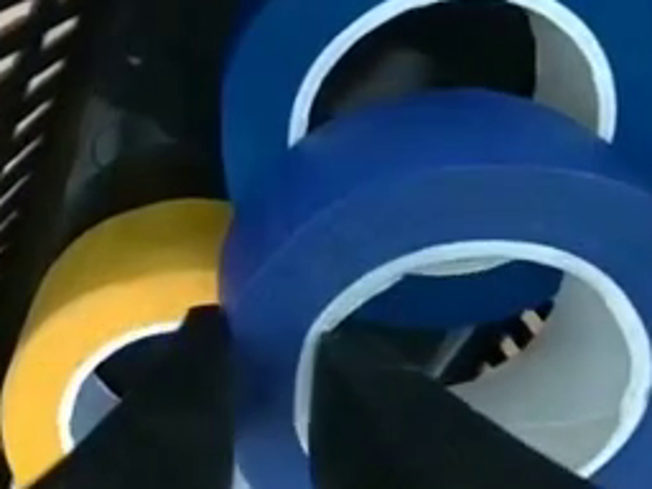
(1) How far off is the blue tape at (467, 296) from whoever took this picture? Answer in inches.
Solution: Roughly 5.0 in from the viewpoint.
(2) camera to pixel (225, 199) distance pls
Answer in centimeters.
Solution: Estimated at 13.8 cm.
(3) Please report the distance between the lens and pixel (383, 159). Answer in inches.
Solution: About 3.8 in.
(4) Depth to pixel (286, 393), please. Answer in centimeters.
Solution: Roughly 10.0 cm from the viewpoint.
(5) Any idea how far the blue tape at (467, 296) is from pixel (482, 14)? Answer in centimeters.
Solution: Around 4.3 cm, point to point.
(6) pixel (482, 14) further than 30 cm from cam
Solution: nope
